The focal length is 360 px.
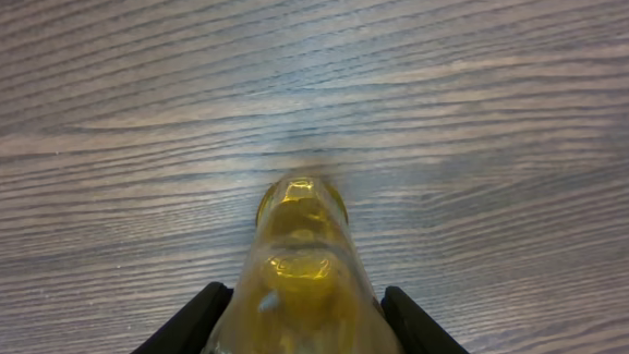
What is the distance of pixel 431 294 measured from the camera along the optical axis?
21.2 centimetres

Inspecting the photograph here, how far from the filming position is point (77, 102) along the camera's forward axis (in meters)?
0.20

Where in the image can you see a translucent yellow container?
(302, 253)

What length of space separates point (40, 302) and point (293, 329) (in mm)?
219

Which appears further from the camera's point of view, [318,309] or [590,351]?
[590,351]

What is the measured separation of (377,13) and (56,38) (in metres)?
0.19

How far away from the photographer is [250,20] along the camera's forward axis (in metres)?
0.20

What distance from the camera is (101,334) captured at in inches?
8.18

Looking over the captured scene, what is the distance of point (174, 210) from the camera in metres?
0.20

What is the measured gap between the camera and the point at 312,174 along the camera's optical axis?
0.21 metres

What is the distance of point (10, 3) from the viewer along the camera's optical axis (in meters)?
0.20

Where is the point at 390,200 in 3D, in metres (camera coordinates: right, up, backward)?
(0.044, -0.014, -0.209)

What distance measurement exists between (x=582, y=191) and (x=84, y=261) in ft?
0.98

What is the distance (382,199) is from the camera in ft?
0.68

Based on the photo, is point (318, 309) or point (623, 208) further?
point (623, 208)

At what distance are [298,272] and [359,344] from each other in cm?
1.8

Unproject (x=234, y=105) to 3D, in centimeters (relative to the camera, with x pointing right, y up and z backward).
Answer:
(-4.6, 4.2, -20.3)
